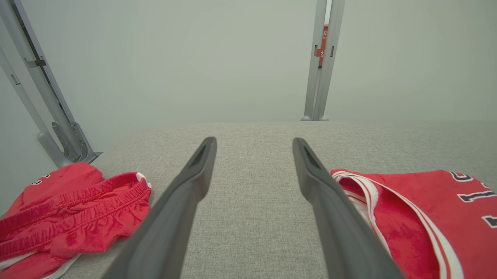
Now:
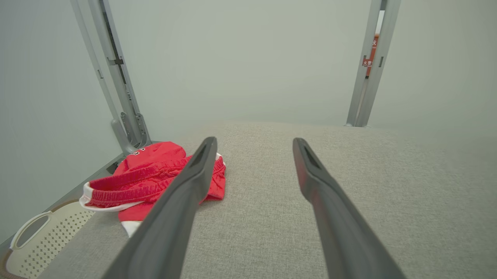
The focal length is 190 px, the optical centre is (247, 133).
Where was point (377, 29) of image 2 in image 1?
[326, 19]
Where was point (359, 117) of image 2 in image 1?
[316, 108]
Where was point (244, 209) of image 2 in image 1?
hidden
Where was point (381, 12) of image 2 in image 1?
[328, 1]
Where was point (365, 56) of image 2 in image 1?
[317, 46]
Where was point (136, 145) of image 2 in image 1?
[75, 159]
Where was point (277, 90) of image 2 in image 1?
[230, 85]
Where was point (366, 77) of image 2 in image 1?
[319, 67]
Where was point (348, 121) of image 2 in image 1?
[305, 113]
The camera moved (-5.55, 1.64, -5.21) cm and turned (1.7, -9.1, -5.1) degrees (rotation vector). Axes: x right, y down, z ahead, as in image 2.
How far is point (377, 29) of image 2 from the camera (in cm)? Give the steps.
In image 1: (326, 19)
Lens distortion: small
With the camera's turn undone = (326, 19) rotated by (-1.7, 9.1, 5.1) degrees = (373, 26)
Parallax in x = 373 - 377 = -4 px, too small to triangulate
Estimated depth ≈ 59.8 cm
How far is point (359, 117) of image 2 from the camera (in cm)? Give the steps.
In image 1: (316, 108)
Lens distortion: small
With the camera's turn undone = (316, 108) rotated by (-1.7, 9.1, 5.1) degrees = (354, 120)
Parallax in x = 354 - 359 = -5 px, too small to triangulate
Estimated depth ≈ 74.1 cm
